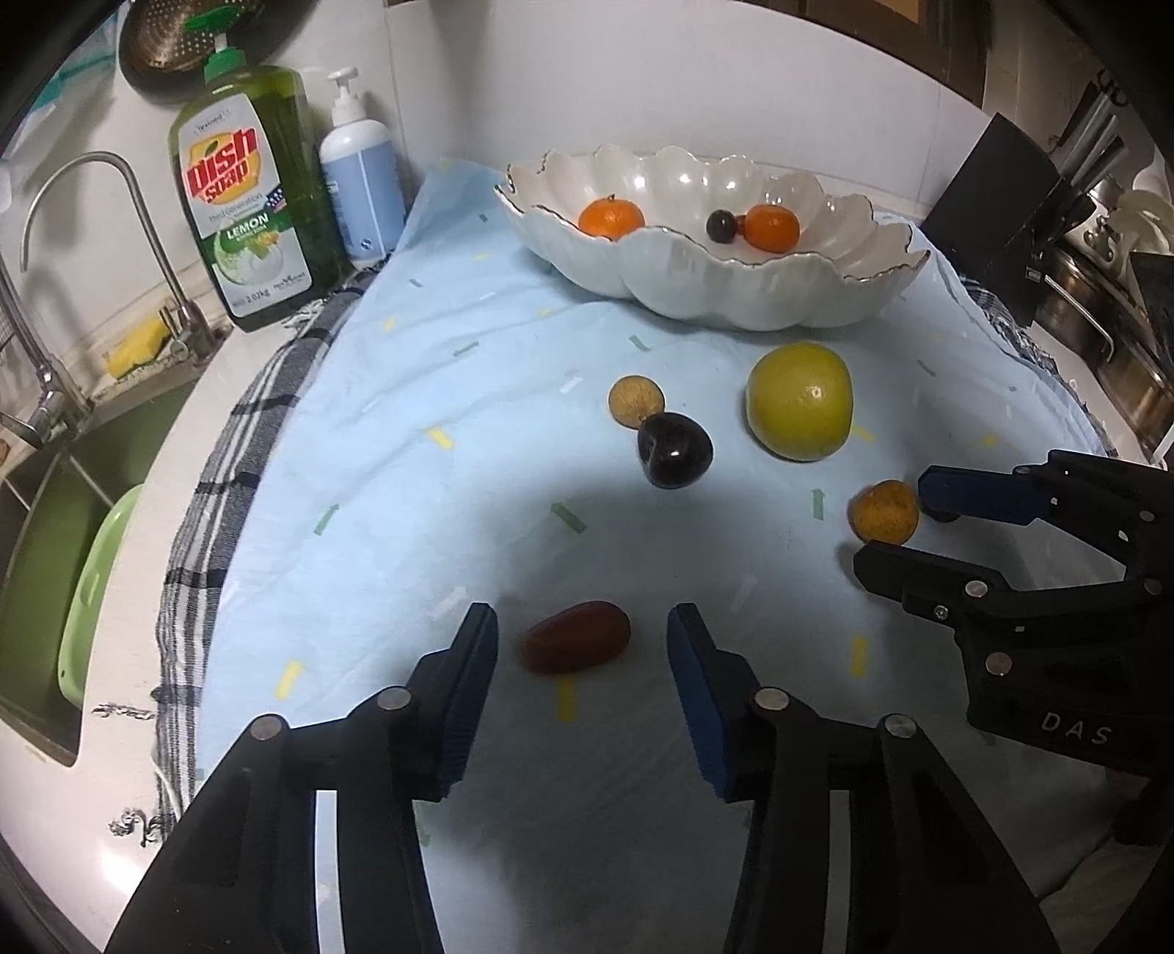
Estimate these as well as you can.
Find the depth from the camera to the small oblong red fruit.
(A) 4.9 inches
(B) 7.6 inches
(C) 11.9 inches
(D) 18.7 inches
(A)
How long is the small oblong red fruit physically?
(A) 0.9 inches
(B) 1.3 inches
(B)
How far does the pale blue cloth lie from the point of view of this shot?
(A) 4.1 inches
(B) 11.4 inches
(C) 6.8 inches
(C)
